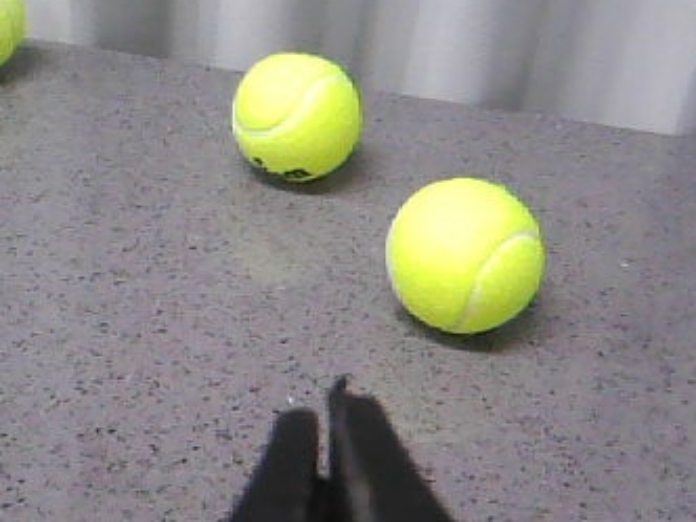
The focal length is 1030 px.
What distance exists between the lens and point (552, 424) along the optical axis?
41.7 cm

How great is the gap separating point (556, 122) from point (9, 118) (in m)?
0.336

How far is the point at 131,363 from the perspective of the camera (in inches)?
16.07

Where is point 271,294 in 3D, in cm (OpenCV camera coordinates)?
(-3.4, 1.5, 46.1)

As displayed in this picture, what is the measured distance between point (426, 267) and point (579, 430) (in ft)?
0.287

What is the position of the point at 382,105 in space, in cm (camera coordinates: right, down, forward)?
(2.2, -9.8, 64.7)

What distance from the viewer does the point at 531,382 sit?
1.434ft

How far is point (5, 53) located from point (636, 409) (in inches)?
15.54

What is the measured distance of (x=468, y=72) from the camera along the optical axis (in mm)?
665

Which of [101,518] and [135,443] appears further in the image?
[135,443]

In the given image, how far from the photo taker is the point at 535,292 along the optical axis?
45.0cm

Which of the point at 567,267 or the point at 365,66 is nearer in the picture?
the point at 567,267

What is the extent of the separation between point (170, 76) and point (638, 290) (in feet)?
1.015

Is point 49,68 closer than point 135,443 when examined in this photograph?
No

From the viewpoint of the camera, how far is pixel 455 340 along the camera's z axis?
45.3 centimetres

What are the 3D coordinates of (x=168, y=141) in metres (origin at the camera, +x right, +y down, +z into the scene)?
(-0.099, -0.066, 0.565)

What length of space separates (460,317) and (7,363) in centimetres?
18.2

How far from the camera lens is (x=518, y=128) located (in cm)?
64.5

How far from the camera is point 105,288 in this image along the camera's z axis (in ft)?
1.465

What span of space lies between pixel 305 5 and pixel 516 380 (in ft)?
1.034

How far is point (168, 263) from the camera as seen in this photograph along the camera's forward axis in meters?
0.469

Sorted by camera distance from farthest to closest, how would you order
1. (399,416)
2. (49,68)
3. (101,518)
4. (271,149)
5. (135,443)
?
1. (49,68)
2. (271,149)
3. (399,416)
4. (135,443)
5. (101,518)

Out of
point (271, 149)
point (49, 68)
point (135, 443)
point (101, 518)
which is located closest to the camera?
point (101, 518)
